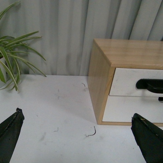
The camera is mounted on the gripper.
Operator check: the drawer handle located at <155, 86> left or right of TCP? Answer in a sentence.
It's right for the drawer handle located at <155, 86>.

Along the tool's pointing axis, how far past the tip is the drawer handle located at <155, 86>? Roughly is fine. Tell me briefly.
20 cm along the approach axis.

